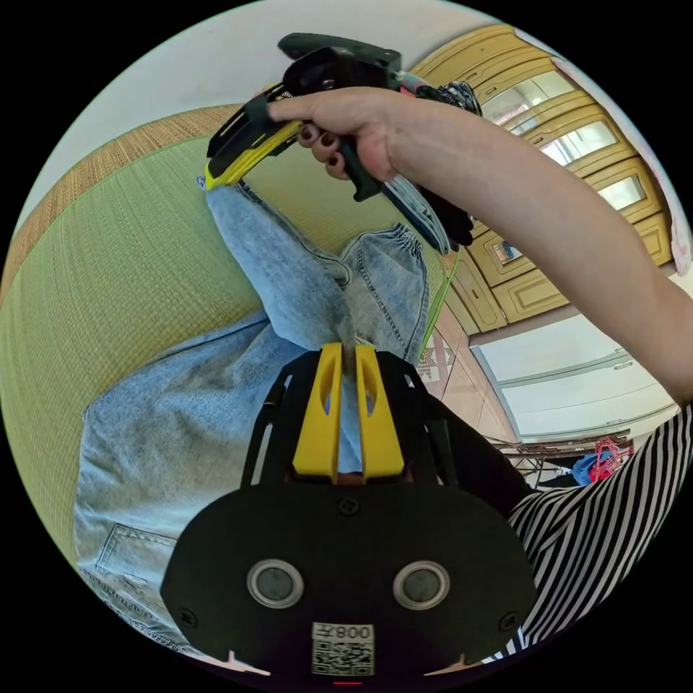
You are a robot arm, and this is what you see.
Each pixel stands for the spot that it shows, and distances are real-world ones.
Distance, the point at (189, 424) to the point at (386, 456)?
about 0.188 m
Does the point at (498, 315) appear closer to the camera than the point at (386, 456) in this picture? Return a boolean.
false
I need to know which is nearer the camera, the point at (232, 364) or the point at (308, 404).
the point at (308, 404)
Compute the depth of the point at (244, 401) in camera coordinates.
about 0.180 m
I'd like the distance from the camera to the point at (189, 424).
about 0.149 m
Depth reading at the point at (422, 214)?
about 0.457 m
